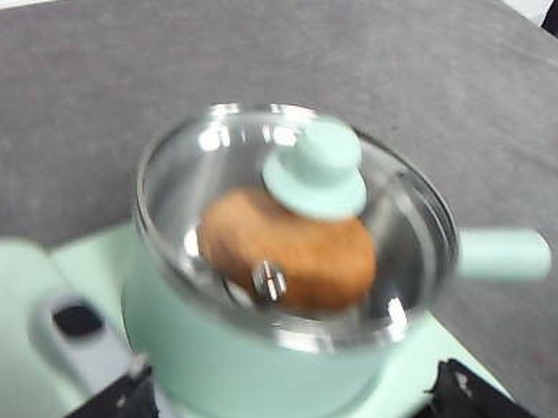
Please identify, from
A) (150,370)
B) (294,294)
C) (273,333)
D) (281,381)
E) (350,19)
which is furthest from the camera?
(350,19)

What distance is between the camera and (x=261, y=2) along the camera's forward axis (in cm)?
73.7

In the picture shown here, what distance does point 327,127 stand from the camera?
0.297 metres

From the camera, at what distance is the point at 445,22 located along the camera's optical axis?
81.7 cm

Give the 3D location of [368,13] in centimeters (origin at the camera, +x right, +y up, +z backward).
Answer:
(10.8, 23.4, -78.2)

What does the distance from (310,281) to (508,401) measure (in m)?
0.205

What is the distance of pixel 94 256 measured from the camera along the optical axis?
36.7 centimetres

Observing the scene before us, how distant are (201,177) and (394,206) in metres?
0.106

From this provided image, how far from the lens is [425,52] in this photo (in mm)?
753

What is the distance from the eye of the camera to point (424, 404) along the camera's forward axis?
355 mm

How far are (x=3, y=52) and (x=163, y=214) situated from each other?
337mm

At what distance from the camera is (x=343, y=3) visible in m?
0.783

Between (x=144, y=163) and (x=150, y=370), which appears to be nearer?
(x=150, y=370)

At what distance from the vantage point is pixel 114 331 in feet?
0.870

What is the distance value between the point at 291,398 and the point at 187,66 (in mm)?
402

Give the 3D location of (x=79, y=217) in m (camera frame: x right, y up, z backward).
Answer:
(-0.140, -0.006, -0.461)

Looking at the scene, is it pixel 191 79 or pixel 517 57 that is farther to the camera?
pixel 517 57

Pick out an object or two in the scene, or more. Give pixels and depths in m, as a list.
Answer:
- steamer (259, 341): 0.264 m
- orange-brown potato (290, 250): 0.302 m
